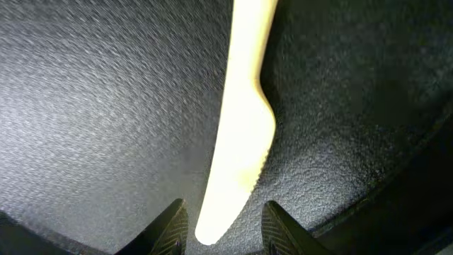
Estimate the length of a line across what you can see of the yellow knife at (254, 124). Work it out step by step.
Real size: about 2.4 cm
Opposite edges: (219, 118), (275, 128)
Apparent size = sqrt((275 - 219)^2 + (128 - 118)^2) = 57 px
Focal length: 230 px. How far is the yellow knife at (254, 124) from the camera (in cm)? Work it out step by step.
Depth = focal length * real size / apparent size = 230 * 2.4 / 57 = 9.7 cm
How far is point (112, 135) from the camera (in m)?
0.121
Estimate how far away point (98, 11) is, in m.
0.099
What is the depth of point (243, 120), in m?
0.097
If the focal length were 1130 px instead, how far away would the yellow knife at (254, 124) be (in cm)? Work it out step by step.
Depth = focal length * real size / apparent size = 1130 * 2.4 / 57 = 47.6 cm
